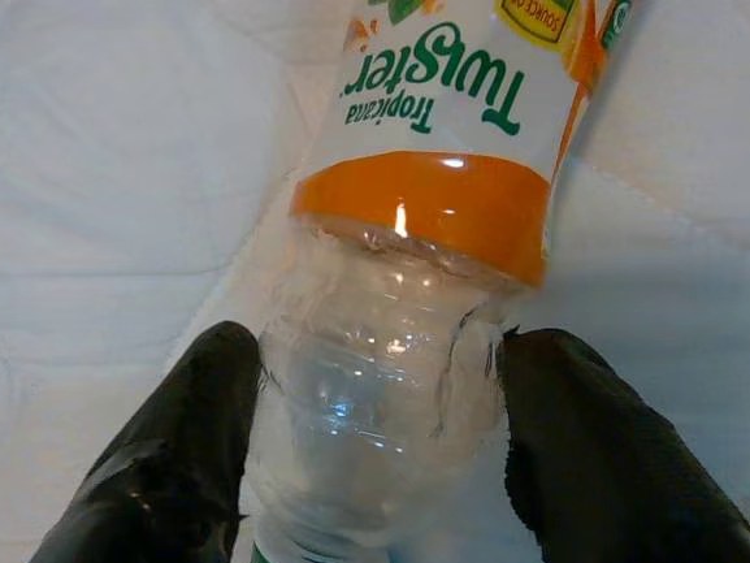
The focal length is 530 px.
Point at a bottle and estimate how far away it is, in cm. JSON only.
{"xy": [423, 198], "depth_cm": 8.6}
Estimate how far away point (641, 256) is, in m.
0.108
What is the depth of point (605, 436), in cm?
6.7
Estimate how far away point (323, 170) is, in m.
0.097
